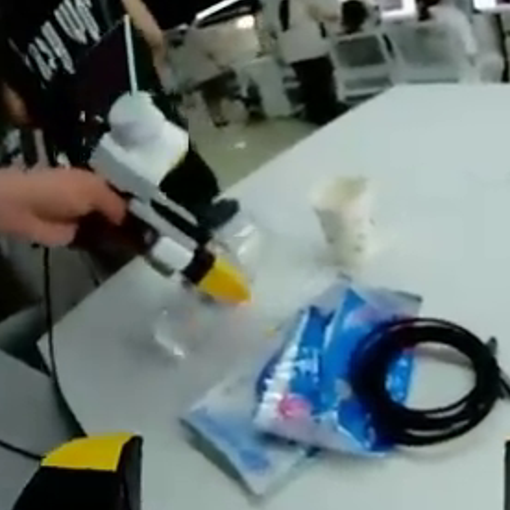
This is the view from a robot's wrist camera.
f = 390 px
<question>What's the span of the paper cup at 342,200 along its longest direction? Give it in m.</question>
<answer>0.10 m</answer>
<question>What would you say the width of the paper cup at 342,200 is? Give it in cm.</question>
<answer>6 cm</answer>
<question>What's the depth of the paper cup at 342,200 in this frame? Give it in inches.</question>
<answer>17 in</answer>
